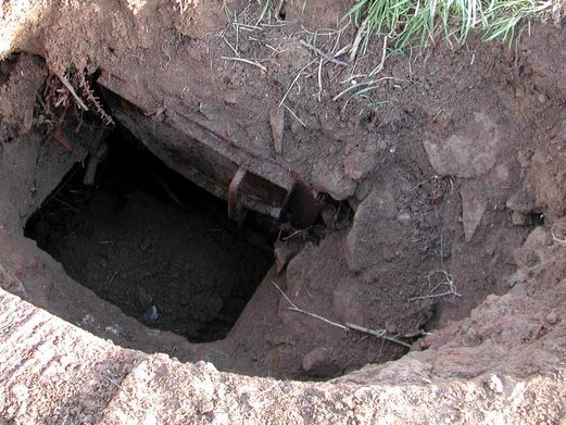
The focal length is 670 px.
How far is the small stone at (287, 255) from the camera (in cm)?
322.9
